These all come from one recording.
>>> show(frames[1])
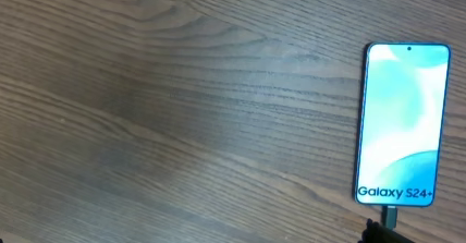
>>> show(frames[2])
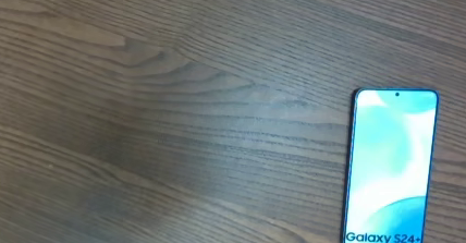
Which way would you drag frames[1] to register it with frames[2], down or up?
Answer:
down
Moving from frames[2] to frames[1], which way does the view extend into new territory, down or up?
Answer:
down
